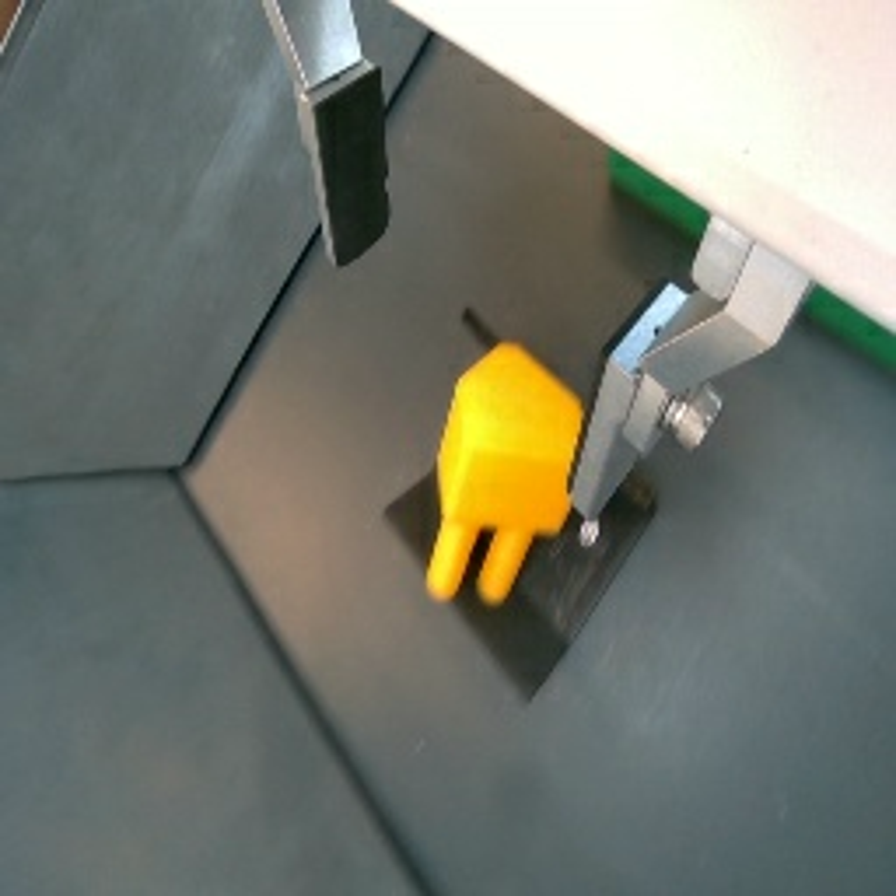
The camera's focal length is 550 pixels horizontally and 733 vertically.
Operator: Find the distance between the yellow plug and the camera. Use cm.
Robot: 24.8 cm
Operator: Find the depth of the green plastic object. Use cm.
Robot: 31.1 cm
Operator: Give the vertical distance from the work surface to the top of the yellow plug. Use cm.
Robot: 11.3 cm
